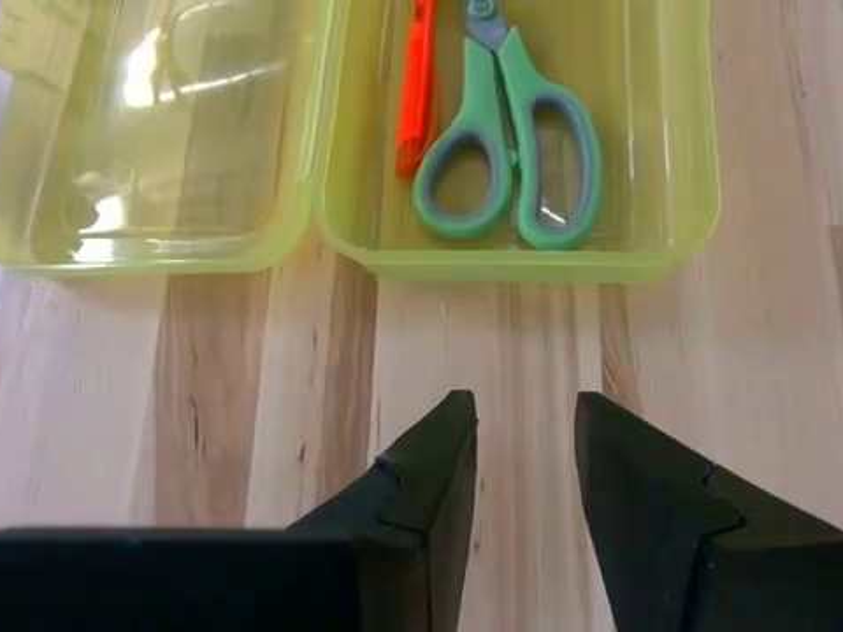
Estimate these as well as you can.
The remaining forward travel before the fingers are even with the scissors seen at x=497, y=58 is 18.2 cm.
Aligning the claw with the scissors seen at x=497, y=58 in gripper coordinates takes 0.4 cm to the left and 7.9 cm up.
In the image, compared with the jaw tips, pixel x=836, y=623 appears lower.
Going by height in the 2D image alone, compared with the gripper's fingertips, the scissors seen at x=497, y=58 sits higher.
